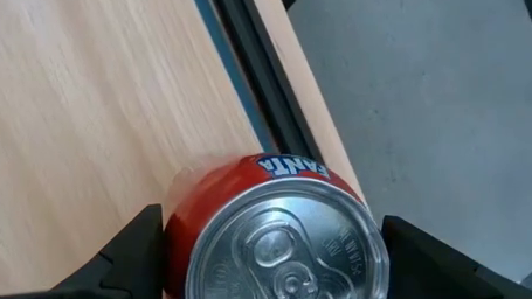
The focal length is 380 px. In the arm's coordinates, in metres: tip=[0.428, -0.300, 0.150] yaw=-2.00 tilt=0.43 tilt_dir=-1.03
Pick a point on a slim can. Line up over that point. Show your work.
Slim can: pixel (280, 264)
Spot straight below the gripper: (284, 235)
Offset right in the picture: about -0.009 m
Offset up in the picture: about -0.003 m
Picture right, in the arm's axes = (cos(yaw), sin(yaw)) = (cos(-2.00), sin(-2.00)) = (-0.416, -0.909)
Picture up, in the arm's axes = (-sin(yaw), cos(yaw)) = (0.909, -0.416)
Move = offset right * picture right + offset up * picture up = -0.009 * (-0.416, -0.909) + (-0.003) * (0.909, -0.416) = (0.001, 0.009) m
New position = tip + move = (0.428, -0.300) + (0.001, 0.009) = (0.429, -0.291) m
Length of the move = sqrt(0.001^2 + 0.009^2) = 0.009 m
Lined up before the move (within 0.02 m)? 0.009 < 0.02, so yes
